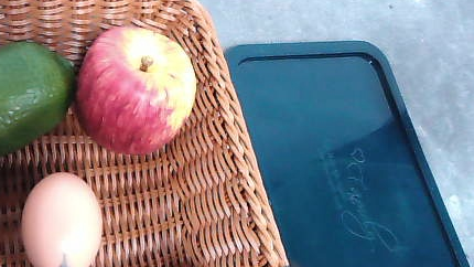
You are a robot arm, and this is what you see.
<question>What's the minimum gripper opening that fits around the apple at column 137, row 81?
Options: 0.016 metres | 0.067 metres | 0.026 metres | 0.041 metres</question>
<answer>0.067 metres</answer>
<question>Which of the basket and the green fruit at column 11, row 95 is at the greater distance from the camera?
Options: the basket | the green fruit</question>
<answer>the basket</answer>
